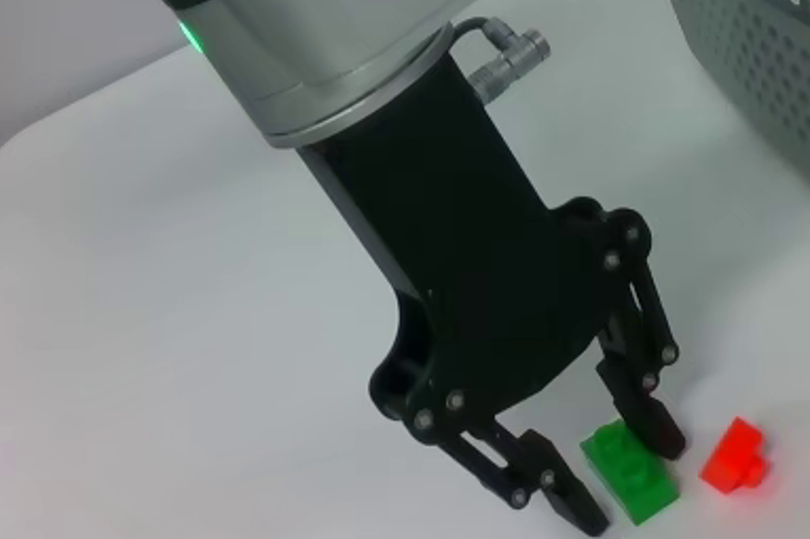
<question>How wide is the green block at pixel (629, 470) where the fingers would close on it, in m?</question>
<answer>Approx. 0.016 m</answer>
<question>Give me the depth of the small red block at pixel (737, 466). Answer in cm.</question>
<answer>Approx. 36.2 cm</answer>
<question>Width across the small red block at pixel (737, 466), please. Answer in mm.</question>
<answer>Approx. 15 mm</answer>
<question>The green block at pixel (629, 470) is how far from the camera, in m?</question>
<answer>Approx. 0.378 m</answer>
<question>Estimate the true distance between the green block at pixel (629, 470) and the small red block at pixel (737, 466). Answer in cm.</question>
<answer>Approx. 3.4 cm</answer>
